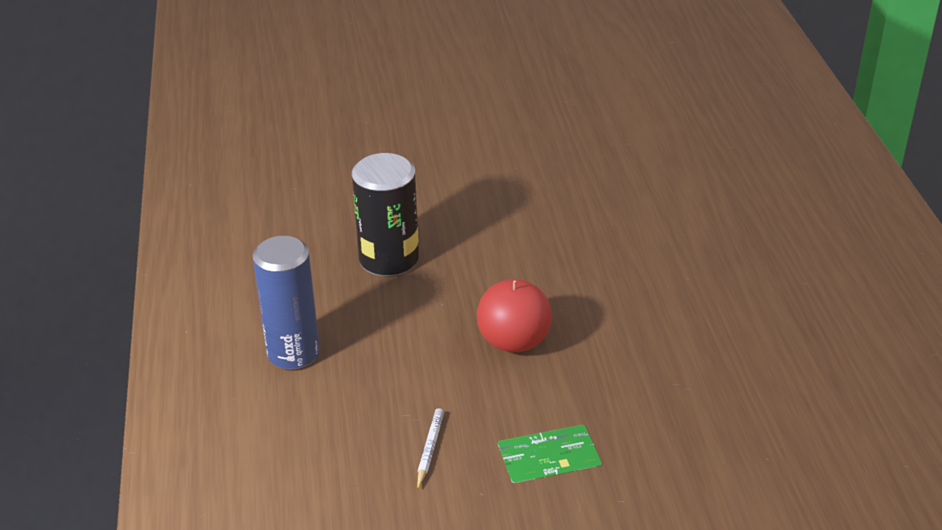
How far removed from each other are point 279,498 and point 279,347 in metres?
0.17

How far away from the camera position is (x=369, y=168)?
1.38 meters

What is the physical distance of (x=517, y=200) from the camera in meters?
1.54

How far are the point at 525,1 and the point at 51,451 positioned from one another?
1.23 meters

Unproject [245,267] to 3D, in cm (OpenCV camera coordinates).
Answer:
(-24.7, 0.3, 145.0)

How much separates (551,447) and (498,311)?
5.83 inches

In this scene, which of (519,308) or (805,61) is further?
(805,61)

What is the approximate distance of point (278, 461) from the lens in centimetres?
122.4

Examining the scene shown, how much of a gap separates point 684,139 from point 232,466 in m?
0.73

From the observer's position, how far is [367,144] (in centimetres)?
163.8

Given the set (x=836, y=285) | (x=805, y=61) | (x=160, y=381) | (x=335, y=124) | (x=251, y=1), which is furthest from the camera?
(x=251, y=1)

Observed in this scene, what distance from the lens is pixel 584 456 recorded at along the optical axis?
122.4cm

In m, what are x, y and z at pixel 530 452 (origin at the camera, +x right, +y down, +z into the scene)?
(0.055, 0.174, 1.228)

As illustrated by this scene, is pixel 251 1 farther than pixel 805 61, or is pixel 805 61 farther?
pixel 251 1

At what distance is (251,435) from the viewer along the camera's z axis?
1.25m

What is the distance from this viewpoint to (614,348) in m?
1.34

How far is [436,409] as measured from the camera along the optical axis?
49.73 inches
